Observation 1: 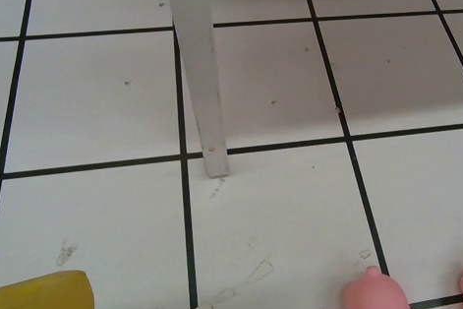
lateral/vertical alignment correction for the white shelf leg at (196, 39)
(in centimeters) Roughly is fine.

For the TCP to aim directly at the white shelf leg at (196, 39), the required in-plane correction is 3cm to the left and 5cm up.

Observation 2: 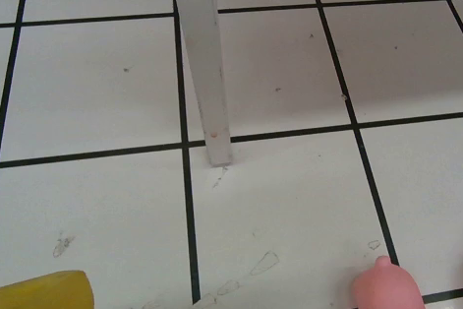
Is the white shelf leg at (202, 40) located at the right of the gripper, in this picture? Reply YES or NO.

NO.

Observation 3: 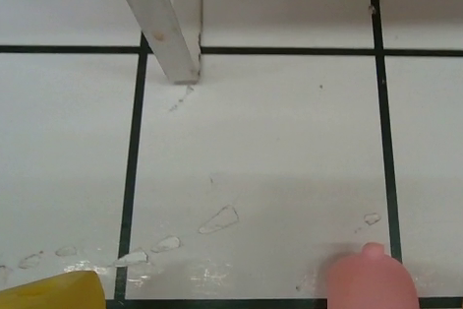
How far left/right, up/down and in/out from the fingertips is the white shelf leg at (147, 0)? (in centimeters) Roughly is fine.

In the tool frame, the white shelf leg at (147, 0) is offset from the fingertips by 4cm to the left, 6cm up and 5cm forward.

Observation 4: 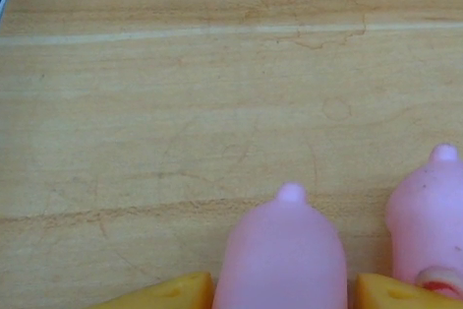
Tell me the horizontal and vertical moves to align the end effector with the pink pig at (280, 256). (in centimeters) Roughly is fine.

The lateral and vertical move bringing the gripper in line with the pink pig at (280, 256) is 0cm to the left and 2cm up.

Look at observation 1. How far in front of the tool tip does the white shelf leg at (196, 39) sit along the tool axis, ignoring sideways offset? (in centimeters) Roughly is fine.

In the gripper's forward direction, the gap from the tips to the white shelf leg at (196, 39) measures 6cm.

